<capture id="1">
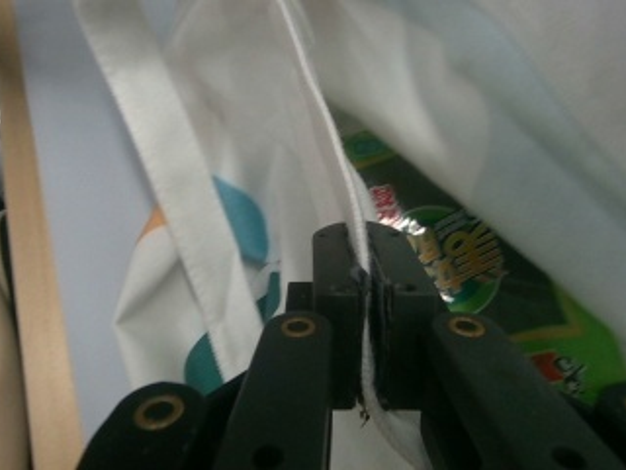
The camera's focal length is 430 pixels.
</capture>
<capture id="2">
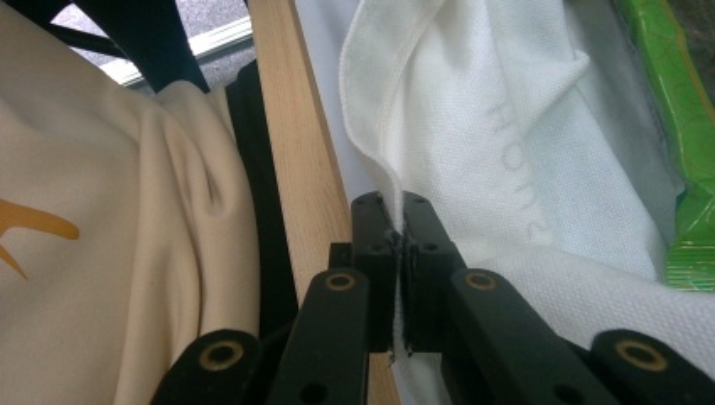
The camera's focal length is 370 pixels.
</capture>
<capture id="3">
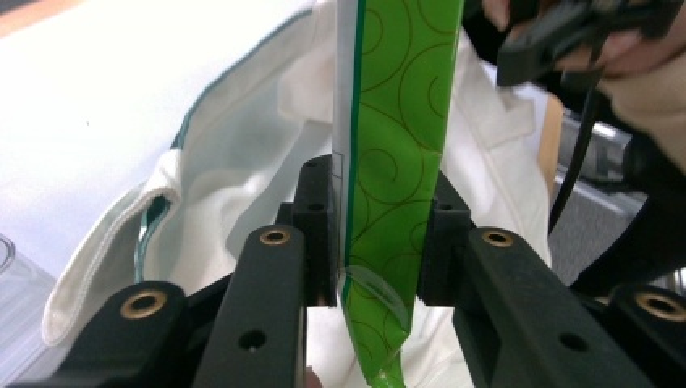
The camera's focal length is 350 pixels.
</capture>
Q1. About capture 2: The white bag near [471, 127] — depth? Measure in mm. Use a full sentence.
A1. The depth of the white bag near [471, 127] is 122 millimetres.

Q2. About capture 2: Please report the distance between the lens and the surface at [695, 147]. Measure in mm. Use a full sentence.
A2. The camera is separated from the surface at [695, 147] by 108 millimetres.

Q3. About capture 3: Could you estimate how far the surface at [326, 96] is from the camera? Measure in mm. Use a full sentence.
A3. The range from the camera to the surface at [326, 96] is 307 millimetres.

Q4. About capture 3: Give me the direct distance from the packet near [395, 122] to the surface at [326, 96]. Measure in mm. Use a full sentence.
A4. The distance from the packet near [395, 122] to the surface at [326, 96] is 243 millimetres.

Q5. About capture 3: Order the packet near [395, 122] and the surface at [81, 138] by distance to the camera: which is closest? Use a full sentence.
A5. Looking at the packet near [395, 122] and the surface at [81, 138], the camera sits closer to the packet near [395, 122].

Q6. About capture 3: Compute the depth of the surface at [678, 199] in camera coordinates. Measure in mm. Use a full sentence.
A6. Looking through the camera, the surface at [678, 199] is about 347 millimetres away.

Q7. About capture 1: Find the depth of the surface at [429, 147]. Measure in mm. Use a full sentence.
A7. The image puts the surface at [429, 147] at a depth of 175 millimetres.

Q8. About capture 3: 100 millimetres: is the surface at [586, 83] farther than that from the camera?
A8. yes

